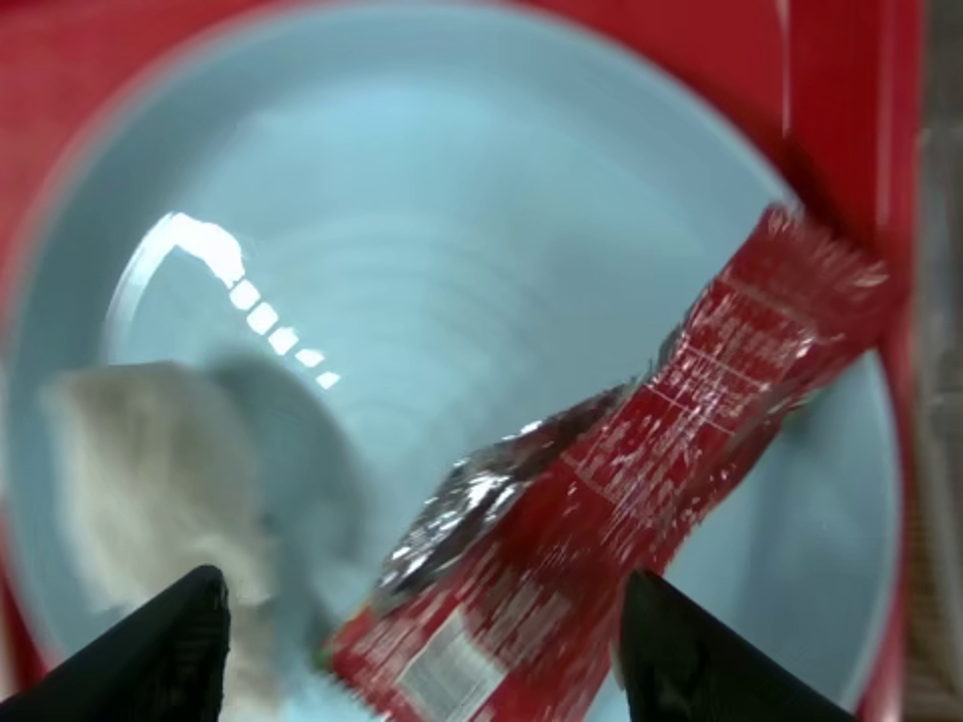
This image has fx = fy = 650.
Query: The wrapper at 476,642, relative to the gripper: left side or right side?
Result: Right.
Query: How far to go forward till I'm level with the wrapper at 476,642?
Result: 0.017 m.
